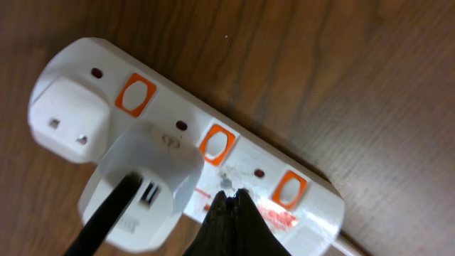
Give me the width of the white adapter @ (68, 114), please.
4.5 centimeters
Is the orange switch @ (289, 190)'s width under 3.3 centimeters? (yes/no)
yes
